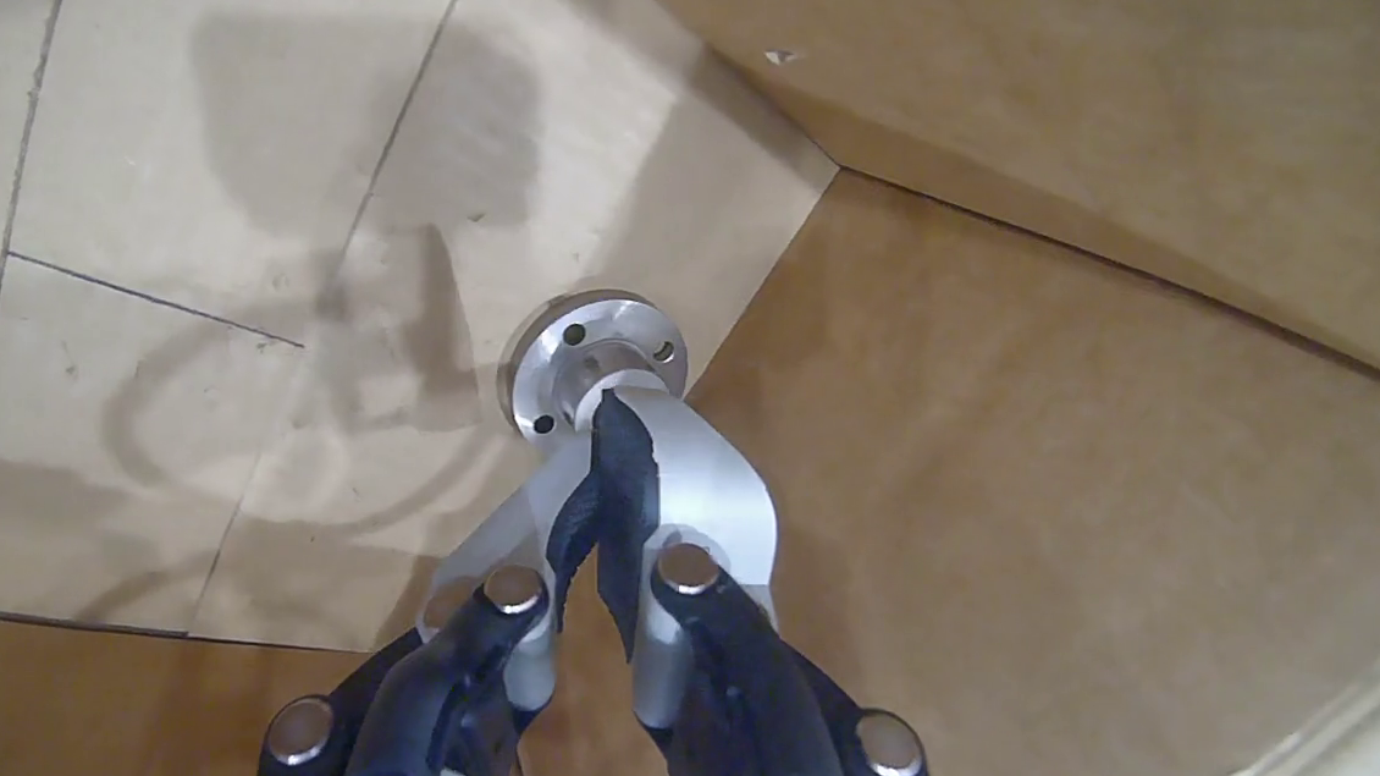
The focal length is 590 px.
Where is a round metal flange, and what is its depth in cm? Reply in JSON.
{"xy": [595, 342], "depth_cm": 16.9}
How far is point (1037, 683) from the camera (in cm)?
10.6
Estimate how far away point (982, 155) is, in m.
0.105
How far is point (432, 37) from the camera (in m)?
0.122
